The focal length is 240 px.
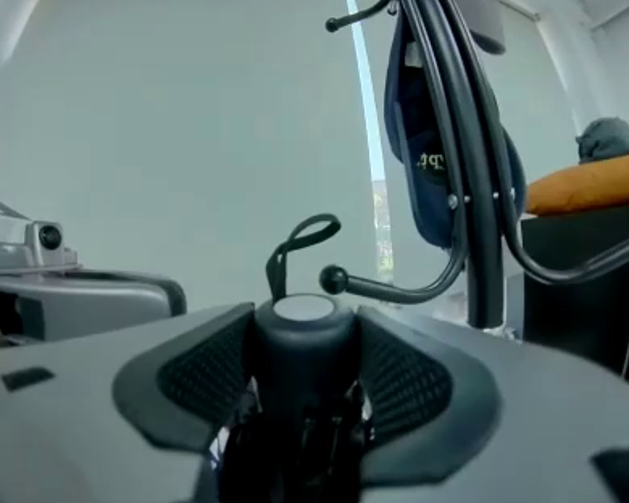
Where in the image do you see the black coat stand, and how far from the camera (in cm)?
[452, 103], 16.3 cm

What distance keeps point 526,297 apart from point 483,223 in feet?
2.495

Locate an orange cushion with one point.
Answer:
(605, 184)

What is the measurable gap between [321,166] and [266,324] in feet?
2.426

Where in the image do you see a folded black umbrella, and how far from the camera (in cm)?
(304, 320), 11.0 cm

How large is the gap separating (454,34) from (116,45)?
3.784 feet

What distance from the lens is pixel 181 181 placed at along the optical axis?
2.278 feet

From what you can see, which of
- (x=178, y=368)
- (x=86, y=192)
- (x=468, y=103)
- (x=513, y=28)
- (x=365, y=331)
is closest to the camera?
(x=178, y=368)

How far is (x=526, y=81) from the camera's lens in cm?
97.9

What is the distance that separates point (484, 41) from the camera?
0.180 m

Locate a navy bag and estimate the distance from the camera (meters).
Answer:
(428, 158), 0.193 meters

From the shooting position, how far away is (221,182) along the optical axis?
72.1 cm

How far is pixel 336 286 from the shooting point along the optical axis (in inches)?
6.75

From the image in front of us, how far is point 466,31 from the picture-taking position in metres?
0.146

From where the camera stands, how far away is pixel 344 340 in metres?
0.111

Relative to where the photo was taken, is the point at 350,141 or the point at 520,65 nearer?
the point at 350,141

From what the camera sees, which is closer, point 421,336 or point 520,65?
point 421,336

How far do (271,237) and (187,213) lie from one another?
27.5 centimetres

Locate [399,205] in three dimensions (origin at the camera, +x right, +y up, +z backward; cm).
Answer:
(30.6, 15.7, -84.3)

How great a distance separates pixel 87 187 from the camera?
62.6 cm

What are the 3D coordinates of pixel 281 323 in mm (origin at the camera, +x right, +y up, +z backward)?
(-14, -32, -110)
